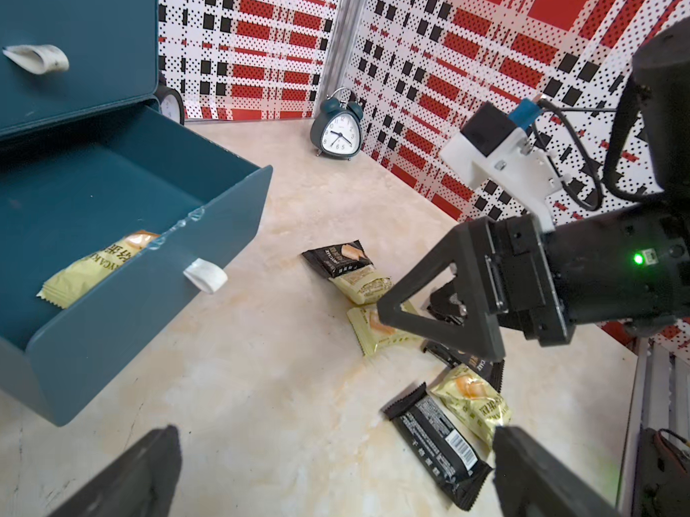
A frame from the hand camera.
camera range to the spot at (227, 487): 8.9 inches
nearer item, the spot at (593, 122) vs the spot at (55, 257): the spot at (55, 257)
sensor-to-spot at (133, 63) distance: 8.9 inches
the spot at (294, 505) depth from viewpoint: 9.2 inches
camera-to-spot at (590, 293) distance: 7.3 inches
